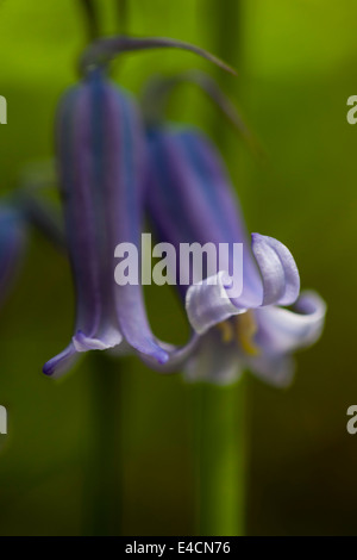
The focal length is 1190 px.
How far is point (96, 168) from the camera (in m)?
0.077
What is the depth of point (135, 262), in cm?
7.6
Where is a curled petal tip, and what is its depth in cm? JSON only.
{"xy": [276, 271], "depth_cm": 6.9}
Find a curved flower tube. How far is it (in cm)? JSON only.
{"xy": [102, 218], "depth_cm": 7.6}
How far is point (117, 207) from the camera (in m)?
0.077
